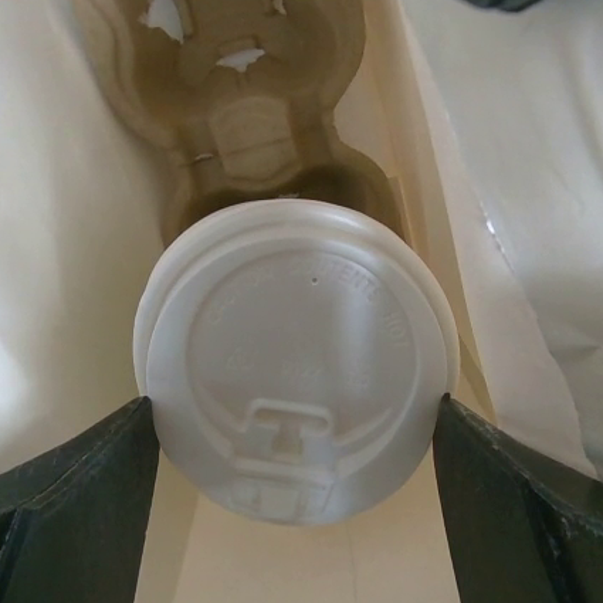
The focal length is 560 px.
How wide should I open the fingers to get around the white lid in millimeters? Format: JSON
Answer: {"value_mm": 82}
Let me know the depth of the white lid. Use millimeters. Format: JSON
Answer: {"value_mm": 140}
